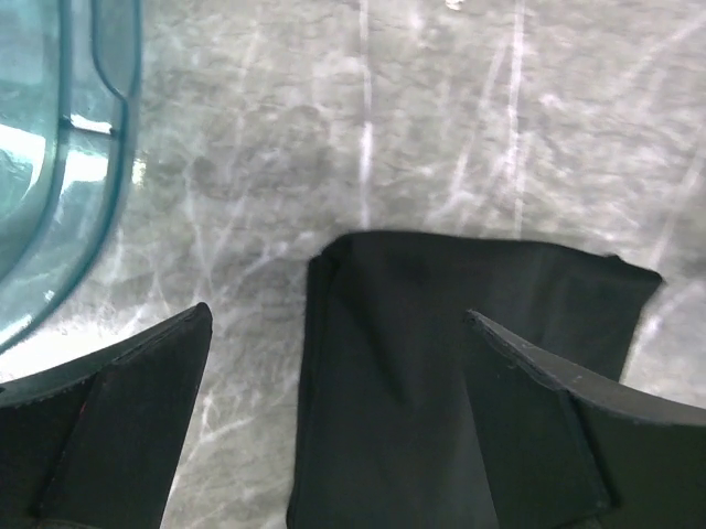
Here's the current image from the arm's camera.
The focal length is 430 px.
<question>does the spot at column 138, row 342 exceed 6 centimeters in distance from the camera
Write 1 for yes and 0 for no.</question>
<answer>1</answer>
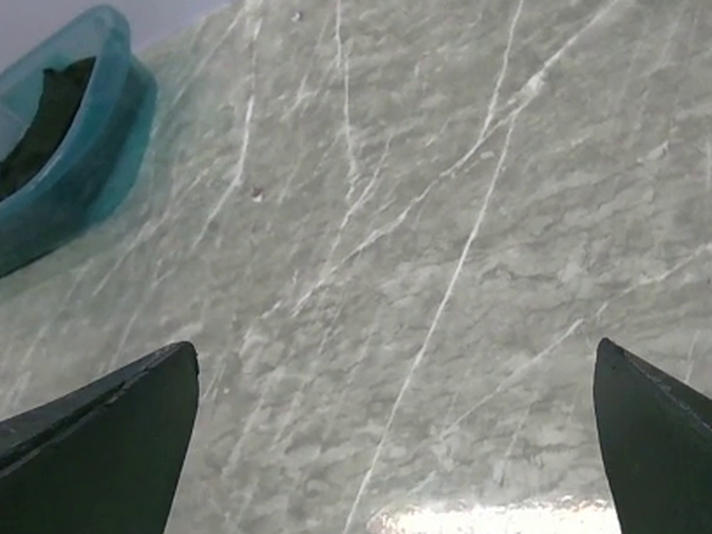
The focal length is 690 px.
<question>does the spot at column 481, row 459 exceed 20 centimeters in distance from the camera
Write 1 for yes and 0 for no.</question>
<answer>1</answer>
